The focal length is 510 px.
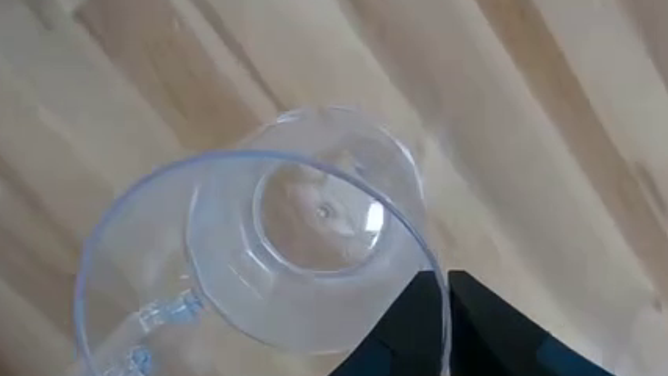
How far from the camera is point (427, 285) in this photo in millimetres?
94

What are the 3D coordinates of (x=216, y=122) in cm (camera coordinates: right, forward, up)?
(-5.0, 23.2, 2.8)

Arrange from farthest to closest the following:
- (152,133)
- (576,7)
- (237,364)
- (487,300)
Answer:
(237,364) → (152,133) → (576,7) → (487,300)

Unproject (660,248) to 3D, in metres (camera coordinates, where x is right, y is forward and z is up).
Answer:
(0.151, 0.216, -0.028)

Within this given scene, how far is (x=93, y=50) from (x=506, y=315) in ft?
0.698

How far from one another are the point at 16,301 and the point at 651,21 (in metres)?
0.331

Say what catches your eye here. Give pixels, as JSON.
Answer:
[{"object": "small clear glass cup", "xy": [272, 243]}]

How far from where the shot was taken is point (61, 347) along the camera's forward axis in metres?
0.294

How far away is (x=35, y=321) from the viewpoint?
29.0 cm

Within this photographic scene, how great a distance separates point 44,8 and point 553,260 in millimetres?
245

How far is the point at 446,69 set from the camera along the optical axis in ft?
0.677

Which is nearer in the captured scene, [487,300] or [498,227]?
[487,300]

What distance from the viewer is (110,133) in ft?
0.795

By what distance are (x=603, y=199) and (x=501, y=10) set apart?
0.094 meters

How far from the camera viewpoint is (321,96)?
0.720ft

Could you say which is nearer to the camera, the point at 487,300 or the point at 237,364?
the point at 487,300

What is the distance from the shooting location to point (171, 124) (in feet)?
0.773

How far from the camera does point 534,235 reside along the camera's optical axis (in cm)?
22.5
